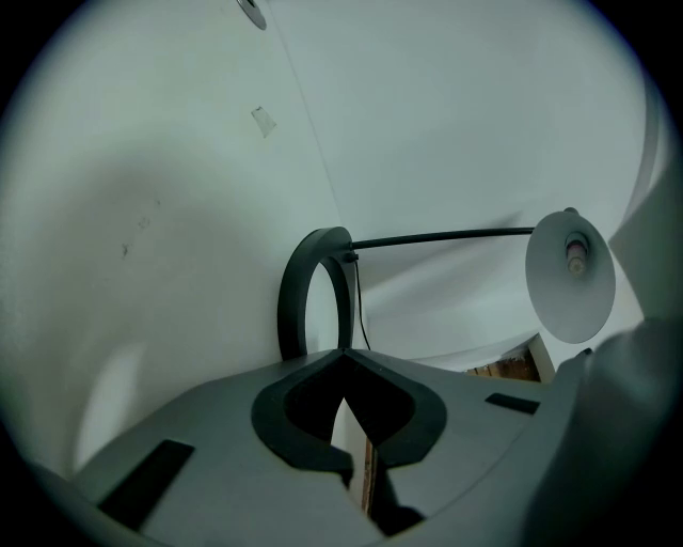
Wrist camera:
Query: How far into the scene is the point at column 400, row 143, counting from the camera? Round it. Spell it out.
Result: seven inches
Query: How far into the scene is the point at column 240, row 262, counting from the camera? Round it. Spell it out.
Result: three inches
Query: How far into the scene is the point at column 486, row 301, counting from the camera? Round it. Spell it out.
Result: sixteen inches
